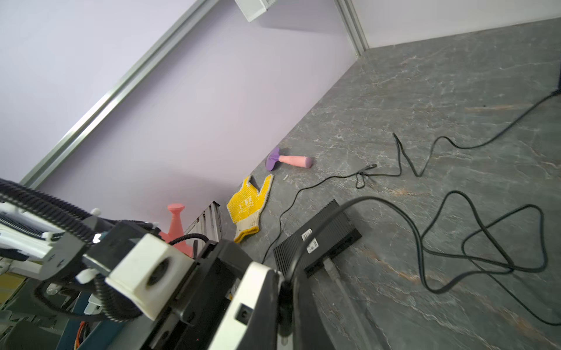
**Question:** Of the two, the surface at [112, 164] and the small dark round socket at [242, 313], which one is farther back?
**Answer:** the surface at [112, 164]

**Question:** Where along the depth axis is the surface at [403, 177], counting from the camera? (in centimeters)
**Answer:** 31 cm

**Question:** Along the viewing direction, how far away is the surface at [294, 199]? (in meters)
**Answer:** 0.42 m

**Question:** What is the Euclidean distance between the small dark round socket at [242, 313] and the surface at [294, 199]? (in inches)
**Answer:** 12 in

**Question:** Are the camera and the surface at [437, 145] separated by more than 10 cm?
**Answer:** yes

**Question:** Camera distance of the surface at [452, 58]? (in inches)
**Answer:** 16 in

